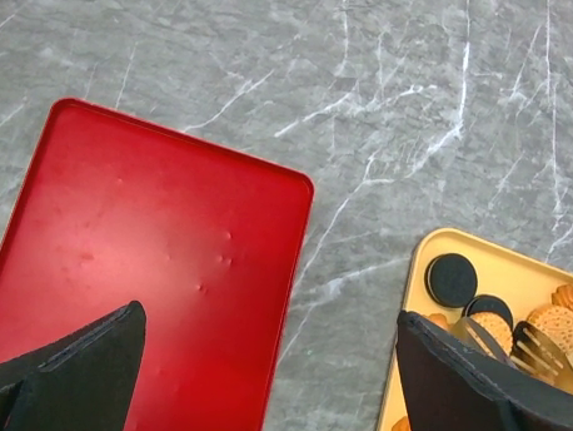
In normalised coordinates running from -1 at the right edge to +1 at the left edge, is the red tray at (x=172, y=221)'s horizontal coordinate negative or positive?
Positive.
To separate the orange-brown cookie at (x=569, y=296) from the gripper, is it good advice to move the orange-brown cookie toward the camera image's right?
Yes.
